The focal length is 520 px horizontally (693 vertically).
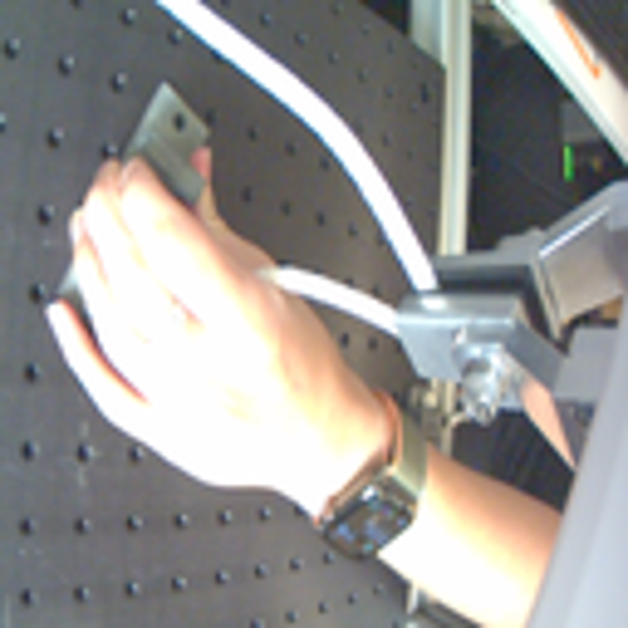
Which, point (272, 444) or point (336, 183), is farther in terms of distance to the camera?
point (336, 183)

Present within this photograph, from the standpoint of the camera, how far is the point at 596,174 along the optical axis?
886mm

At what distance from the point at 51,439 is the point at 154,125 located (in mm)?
115

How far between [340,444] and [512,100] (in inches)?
26.00

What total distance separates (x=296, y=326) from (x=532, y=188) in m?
0.583

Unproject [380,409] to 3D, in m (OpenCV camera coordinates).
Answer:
(0.030, 0.030, 0.213)

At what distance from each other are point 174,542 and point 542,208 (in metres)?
0.624

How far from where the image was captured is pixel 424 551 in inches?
8.59

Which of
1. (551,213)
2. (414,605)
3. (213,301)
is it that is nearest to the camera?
(213,301)

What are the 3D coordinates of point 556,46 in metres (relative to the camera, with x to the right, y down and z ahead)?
(0.282, -0.228, 0.516)

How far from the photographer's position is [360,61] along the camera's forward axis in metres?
0.310

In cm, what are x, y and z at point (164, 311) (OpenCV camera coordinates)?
(-5.3, 0.0, 18.2)

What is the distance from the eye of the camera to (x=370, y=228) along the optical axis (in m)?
0.317

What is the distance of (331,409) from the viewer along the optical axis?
0.199 m

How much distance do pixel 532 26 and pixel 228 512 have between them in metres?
0.467

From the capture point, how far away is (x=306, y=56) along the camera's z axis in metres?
0.283

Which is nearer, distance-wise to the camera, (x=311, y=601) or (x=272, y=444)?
(x=272, y=444)

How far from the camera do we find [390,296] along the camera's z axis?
33.0cm

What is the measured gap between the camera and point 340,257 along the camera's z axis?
0.302 metres

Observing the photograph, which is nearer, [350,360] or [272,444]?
[272,444]

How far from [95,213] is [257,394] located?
0.082 metres

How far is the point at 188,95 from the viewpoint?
237 mm

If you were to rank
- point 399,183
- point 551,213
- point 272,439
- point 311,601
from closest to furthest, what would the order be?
point 272,439 < point 311,601 < point 399,183 < point 551,213
